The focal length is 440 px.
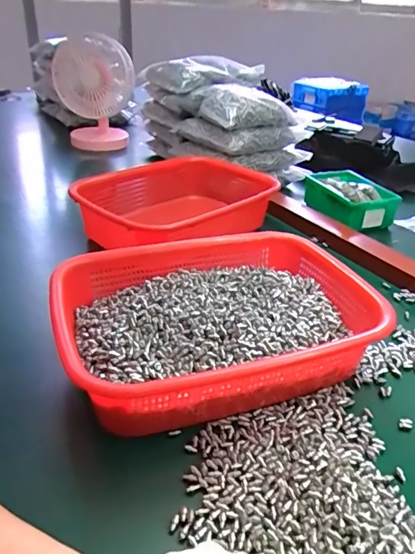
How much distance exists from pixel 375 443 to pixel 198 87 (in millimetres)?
688

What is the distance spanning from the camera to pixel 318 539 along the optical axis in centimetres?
27.6

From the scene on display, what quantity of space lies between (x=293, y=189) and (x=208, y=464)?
0.676 m

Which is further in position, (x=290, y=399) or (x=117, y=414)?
(x=290, y=399)

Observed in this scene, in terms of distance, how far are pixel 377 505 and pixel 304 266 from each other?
276 mm

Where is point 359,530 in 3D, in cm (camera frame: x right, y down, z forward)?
(9.5, 15.8, 27.5)

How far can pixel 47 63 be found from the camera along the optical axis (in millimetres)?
1165

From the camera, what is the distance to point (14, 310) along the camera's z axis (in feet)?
1.565

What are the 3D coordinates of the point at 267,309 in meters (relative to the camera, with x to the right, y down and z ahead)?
(0.059, 0.033, 0.436)

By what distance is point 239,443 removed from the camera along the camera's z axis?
13.54 inches

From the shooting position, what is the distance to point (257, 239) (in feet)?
1.670

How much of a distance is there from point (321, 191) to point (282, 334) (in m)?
0.432

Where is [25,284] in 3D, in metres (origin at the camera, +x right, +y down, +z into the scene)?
(-0.215, 0.009, 0.522)

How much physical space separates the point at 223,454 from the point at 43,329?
226mm

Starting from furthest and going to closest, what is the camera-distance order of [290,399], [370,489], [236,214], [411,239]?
[411,239]
[236,214]
[290,399]
[370,489]

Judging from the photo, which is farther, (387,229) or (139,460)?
(387,229)

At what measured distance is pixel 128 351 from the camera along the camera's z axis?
14.45 inches

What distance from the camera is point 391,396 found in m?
0.405

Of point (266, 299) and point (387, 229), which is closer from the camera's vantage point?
point (266, 299)

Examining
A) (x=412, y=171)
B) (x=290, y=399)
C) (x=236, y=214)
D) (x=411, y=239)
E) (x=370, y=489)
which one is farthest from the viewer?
(x=412, y=171)

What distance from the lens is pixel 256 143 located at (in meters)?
0.797

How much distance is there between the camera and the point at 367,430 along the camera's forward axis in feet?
1.191

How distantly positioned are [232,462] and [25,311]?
0.901ft
